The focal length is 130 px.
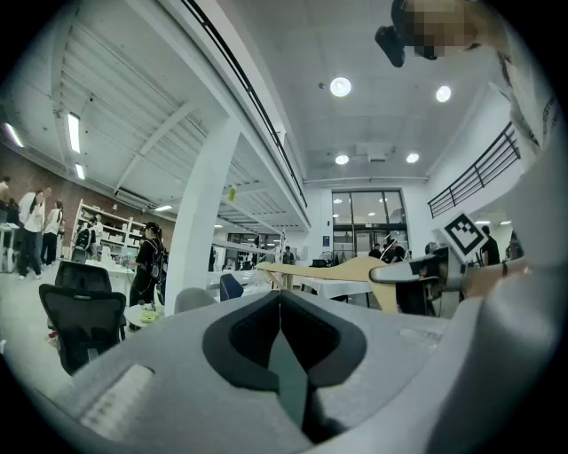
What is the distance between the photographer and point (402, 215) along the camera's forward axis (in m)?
4.998

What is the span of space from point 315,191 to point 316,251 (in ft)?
9.119

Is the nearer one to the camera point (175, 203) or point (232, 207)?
point (232, 207)

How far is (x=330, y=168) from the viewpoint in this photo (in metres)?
5.567

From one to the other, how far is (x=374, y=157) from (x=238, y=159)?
498.2cm

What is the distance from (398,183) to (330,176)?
3.382m

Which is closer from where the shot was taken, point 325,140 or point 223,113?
point 223,113

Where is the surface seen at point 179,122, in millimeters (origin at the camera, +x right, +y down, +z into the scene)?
(-1376, -1392, 1289)

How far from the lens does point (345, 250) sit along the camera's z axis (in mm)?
5297

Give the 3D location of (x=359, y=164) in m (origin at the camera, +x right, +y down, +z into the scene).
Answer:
(3.360, -2.591, 4.964)

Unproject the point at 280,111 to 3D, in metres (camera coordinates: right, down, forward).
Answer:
(-0.006, -3.145, 3.045)

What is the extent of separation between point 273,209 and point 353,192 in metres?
4.231

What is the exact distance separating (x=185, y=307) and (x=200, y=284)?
26.1 centimetres

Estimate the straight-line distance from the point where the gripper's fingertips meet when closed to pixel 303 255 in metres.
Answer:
5.412

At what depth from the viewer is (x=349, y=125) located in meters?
3.611

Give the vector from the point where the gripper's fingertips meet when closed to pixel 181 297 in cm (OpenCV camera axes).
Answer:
(-56.8, 35.6, 48.7)

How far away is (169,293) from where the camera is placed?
75.3cm

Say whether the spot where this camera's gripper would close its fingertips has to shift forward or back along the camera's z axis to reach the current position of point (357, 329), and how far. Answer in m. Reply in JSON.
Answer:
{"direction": "back", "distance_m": 0.060}

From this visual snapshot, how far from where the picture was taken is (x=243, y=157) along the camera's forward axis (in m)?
1.730

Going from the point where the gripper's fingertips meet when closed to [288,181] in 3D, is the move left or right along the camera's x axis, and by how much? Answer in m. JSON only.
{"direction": "right", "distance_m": 0.153}

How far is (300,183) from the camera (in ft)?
17.997

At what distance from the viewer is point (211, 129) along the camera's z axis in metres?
1.163

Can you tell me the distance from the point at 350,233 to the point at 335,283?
429.4 cm

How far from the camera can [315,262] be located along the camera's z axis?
268.3cm

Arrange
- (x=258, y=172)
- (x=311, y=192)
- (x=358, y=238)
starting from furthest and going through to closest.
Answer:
(x=311, y=192), (x=358, y=238), (x=258, y=172)

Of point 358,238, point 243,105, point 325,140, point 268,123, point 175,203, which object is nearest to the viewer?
point 243,105

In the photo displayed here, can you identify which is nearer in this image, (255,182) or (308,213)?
(255,182)
